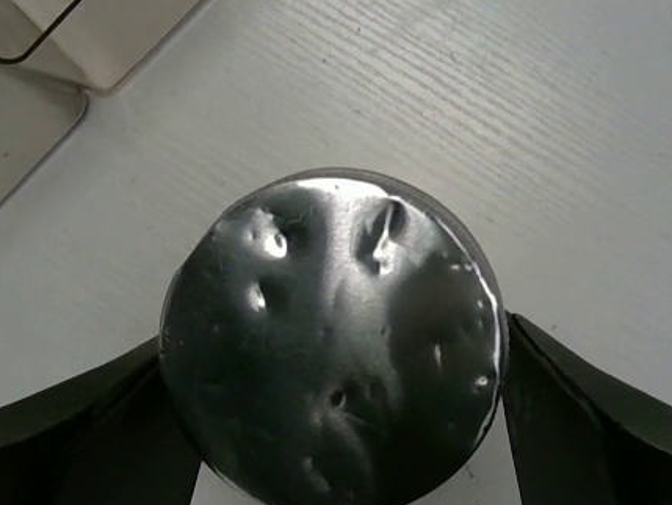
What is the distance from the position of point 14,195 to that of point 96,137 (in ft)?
0.137

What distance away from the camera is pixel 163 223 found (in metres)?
0.252

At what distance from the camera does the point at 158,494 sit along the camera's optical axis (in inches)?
4.39

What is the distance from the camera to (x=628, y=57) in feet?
0.747

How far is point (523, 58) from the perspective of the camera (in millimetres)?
232

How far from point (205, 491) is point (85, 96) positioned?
167mm

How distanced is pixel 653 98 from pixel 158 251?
20.5 centimetres

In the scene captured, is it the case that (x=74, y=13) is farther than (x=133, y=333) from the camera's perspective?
No

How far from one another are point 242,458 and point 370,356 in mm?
27

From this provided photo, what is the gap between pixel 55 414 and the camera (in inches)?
3.41

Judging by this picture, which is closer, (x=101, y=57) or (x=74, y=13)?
(x=74, y=13)

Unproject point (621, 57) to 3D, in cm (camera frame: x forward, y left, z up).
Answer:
(22.8, -11.0, 7.5)

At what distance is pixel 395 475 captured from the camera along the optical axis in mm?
98

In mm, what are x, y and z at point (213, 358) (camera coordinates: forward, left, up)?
(101, 20, -17)

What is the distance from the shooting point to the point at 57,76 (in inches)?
8.50

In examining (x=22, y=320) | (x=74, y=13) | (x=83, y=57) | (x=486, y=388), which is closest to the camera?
(x=486, y=388)

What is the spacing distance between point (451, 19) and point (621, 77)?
0.069 meters

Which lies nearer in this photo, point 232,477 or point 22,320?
point 232,477

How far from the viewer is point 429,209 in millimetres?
97

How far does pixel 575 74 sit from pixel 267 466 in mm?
196

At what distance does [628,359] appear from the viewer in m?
0.237

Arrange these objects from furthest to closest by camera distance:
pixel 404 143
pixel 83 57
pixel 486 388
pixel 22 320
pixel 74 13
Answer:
pixel 22 320
pixel 404 143
pixel 83 57
pixel 74 13
pixel 486 388

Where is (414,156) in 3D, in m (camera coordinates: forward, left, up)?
(0.240, -0.031, 0.038)
